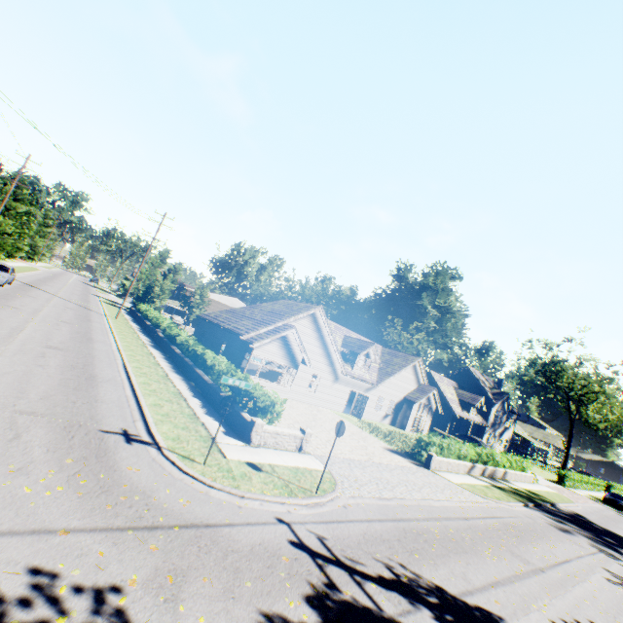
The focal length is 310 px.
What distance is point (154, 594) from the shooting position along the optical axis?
14.8 ft

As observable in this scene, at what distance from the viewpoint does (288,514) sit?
26.3 feet

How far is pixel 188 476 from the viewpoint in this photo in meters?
7.94

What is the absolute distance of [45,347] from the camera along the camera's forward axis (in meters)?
13.9

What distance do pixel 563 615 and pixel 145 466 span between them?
38.2 ft

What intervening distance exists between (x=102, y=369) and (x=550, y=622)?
56.8 feet

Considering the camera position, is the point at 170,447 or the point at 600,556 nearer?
the point at 170,447

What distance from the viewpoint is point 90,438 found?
26.1 feet

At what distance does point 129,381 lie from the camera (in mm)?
13844

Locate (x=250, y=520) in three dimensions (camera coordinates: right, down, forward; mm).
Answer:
(-1394, 4784, 7137)

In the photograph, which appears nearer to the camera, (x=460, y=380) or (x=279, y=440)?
(x=279, y=440)

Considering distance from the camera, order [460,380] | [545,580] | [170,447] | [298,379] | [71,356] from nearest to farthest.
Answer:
[170,447] < [545,580] < [71,356] < [298,379] < [460,380]

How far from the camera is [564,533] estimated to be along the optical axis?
54.5 ft

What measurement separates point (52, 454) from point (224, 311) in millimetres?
22643

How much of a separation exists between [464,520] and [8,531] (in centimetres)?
1442

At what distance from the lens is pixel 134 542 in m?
5.27

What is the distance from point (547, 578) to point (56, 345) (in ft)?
71.1

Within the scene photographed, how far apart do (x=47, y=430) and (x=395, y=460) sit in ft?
54.4

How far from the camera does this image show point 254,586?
210 inches

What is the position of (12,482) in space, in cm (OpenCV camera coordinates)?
(-532, 304, 554)

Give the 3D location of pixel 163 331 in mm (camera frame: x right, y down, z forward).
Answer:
(-13567, 1824, 28469)

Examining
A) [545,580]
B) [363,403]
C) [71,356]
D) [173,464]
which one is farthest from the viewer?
[363,403]

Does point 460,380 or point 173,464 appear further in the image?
point 460,380
